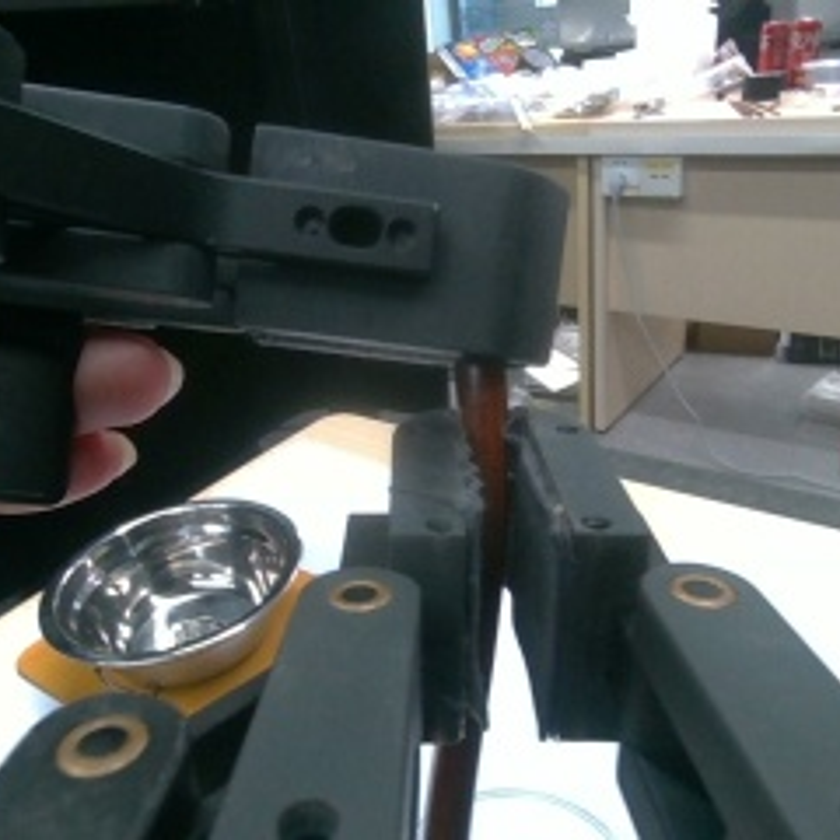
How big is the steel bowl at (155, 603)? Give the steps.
True size: about 12.7 cm
Edges: (45, 640), (297, 556)
Size in the image = sqrt((297 - 45)^2 + (640 - 556)^2) = 266 px
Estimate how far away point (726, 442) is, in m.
1.834
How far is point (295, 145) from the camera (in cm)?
8.7
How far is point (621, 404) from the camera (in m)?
1.978
